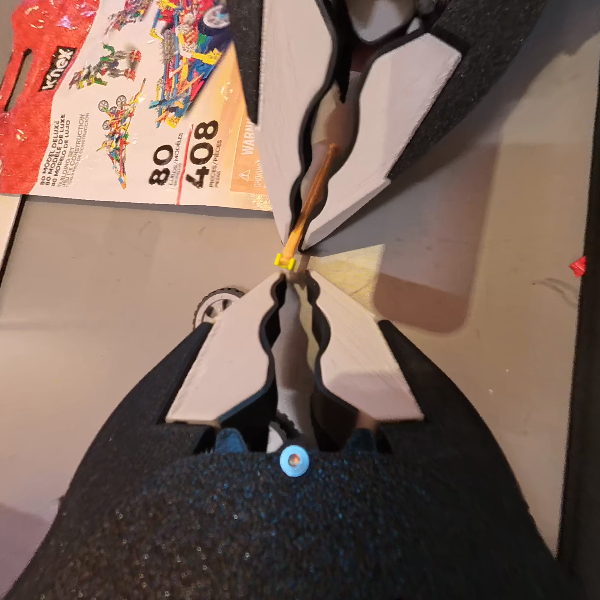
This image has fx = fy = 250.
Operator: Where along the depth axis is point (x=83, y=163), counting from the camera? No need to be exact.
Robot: roughly 8 in
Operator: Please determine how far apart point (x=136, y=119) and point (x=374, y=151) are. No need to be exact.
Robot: roughly 8 in
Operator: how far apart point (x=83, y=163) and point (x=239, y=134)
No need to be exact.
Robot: roughly 6 in
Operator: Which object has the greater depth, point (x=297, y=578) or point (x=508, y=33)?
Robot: point (x=508, y=33)
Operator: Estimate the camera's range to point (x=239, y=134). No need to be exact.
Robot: roughly 7 in
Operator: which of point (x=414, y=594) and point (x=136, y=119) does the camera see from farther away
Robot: point (x=136, y=119)
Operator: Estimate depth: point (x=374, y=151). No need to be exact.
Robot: roughly 4 in
